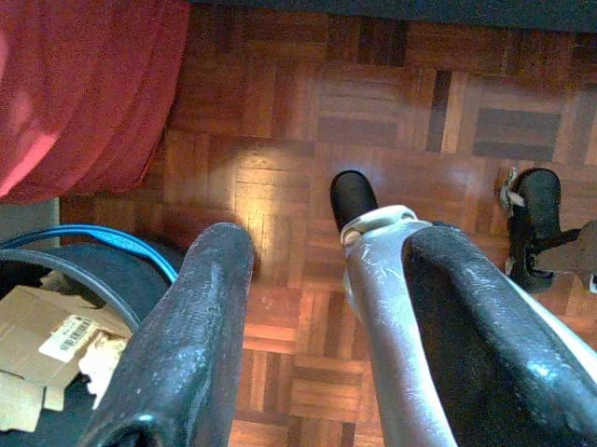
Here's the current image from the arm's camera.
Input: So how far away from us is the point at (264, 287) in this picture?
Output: ~0.682 m
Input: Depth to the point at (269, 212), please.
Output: ~0.661 m
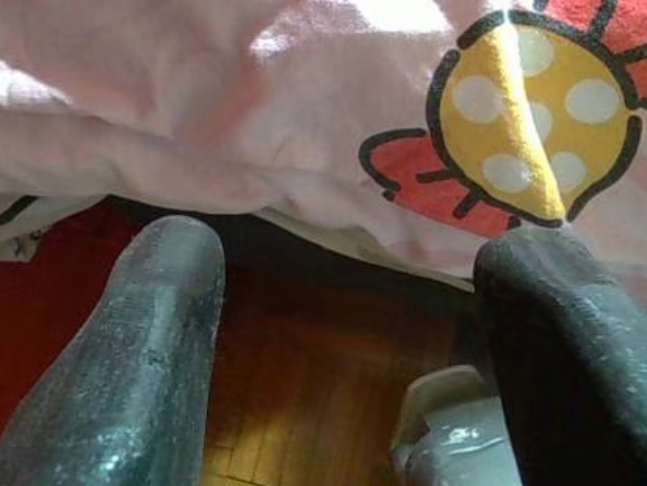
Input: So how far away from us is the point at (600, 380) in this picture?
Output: ~0.064 m
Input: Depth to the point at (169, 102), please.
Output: ~0.221 m
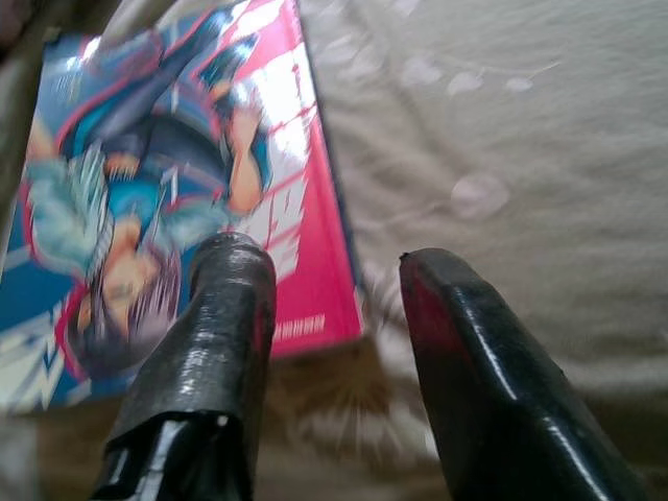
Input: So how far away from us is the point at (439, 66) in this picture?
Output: ~0.208 m
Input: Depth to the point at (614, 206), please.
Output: ~0.157 m
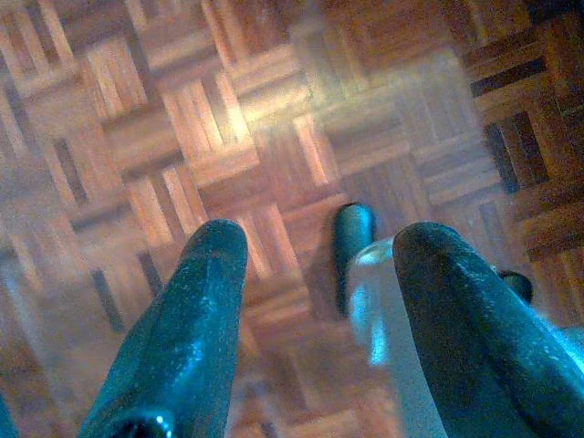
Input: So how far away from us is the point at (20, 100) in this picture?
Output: ~0.705 m
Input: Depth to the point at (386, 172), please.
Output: ~0.659 m
